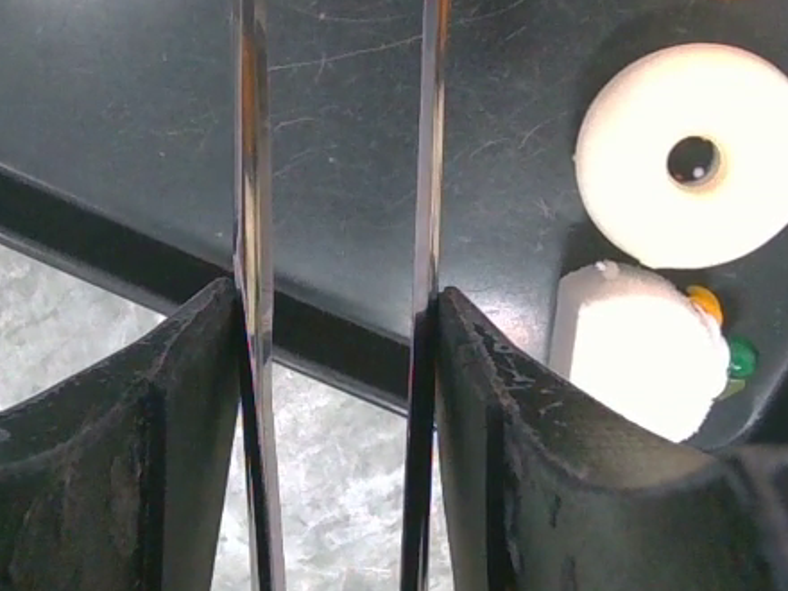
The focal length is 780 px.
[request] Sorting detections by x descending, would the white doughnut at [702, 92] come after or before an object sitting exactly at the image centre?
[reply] Before.
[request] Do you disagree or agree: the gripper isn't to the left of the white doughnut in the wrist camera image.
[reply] Disagree.
